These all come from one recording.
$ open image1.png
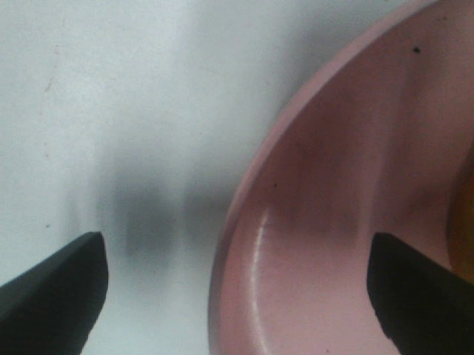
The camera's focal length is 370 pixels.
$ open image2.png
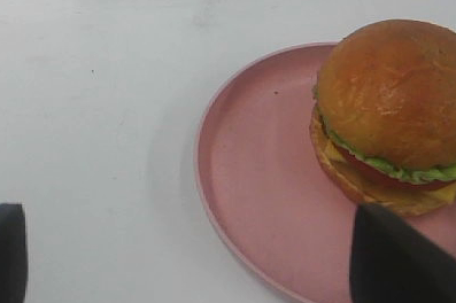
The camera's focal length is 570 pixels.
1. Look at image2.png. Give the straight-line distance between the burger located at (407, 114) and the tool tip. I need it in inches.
About 9.5 inches.
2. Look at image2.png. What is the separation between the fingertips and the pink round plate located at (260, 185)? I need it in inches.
11.0 inches from the fingertips.
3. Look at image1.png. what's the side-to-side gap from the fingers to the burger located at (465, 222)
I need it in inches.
Estimate: 3.0 inches to the right.
